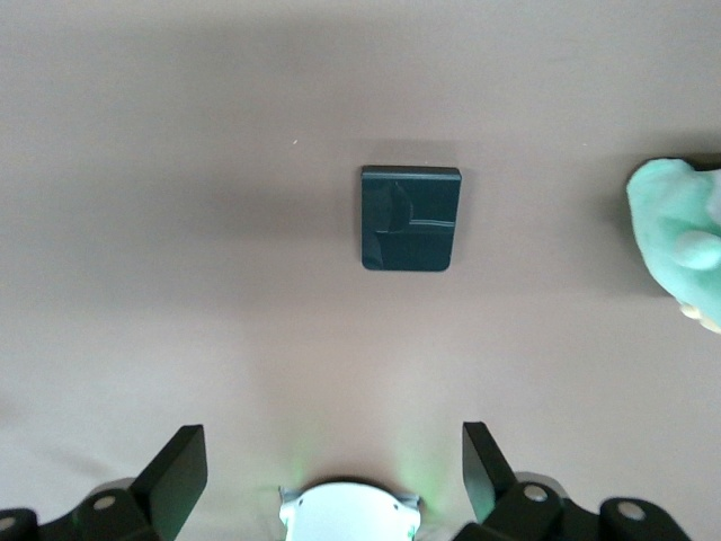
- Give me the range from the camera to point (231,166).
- 0.322 m
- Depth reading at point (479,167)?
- 0.313 m
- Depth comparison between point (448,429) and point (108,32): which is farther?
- Point (448,429)
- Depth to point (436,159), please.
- 0.311 m
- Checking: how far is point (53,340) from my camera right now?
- 0.441 m
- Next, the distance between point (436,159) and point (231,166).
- 0.150 m
